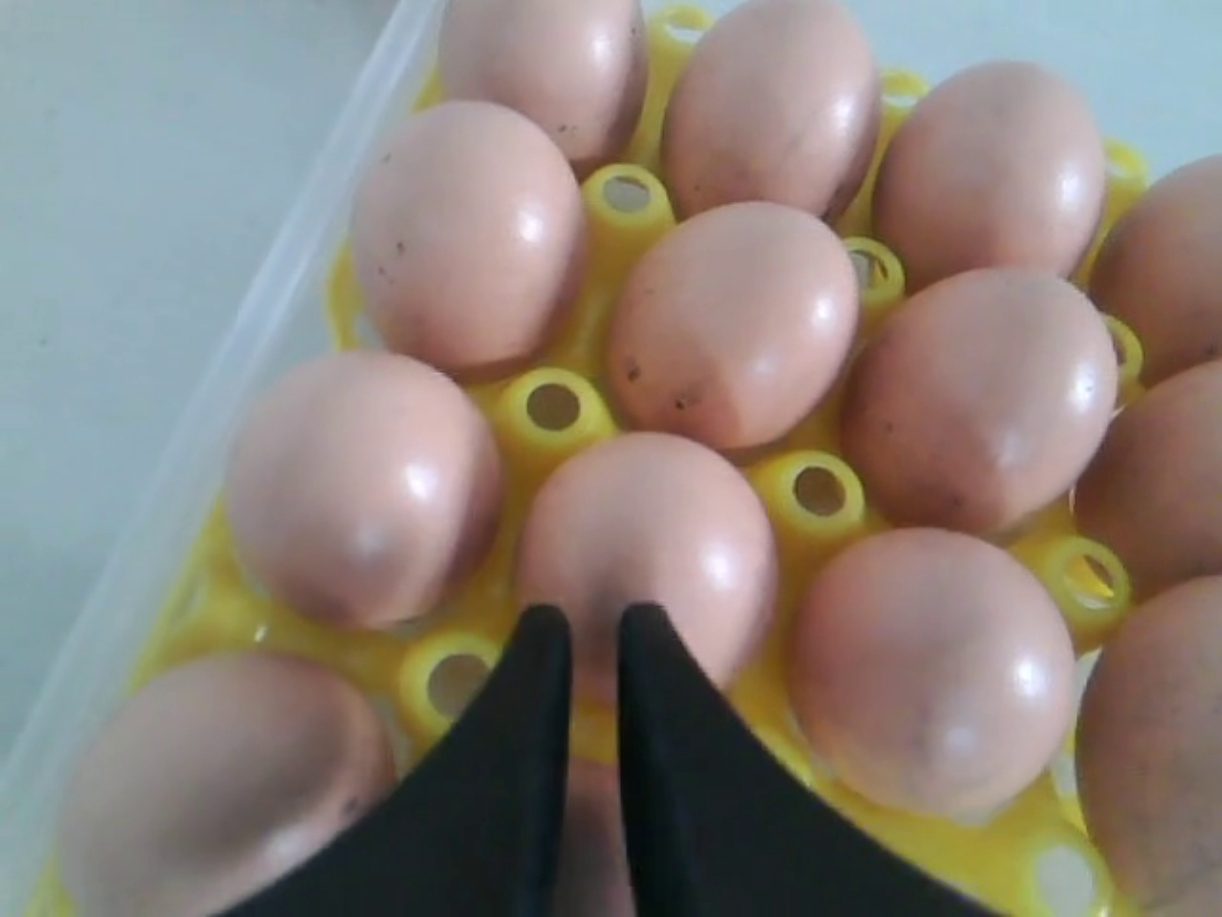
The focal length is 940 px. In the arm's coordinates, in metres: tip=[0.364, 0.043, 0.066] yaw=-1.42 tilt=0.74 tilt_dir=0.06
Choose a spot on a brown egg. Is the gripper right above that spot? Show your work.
Brown egg: pixel (226, 772)
Going straight down, the gripper lands at: (596, 707)
Error right in the picture: about -0.048 m
Error up in the picture: about -0.009 m
Picture right, in the arm's axes = (cos(yaw), sin(yaw)) = (cos(-1.42), sin(-1.42)) = (0.150, -0.989)
Picture up, in the arm's axes = (-sin(yaw), cos(yaw)) = (0.989, 0.150)
Move = error right * picture right + error up * picture up = -0.048 * (0.150, -0.989) + (-0.009) * (0.989, 0.150) = (-0.016, 0.046) m
Goal = tip + move = (0.364, 0.043) + (-0.016, 0.046) = (0.348, 0.089) m
Length of the move = sqrt((-0.016)^2 + 0.046^2) = 0.049 m
Lined up (within 0.02 m)? 0.049 >= 0.02, so no
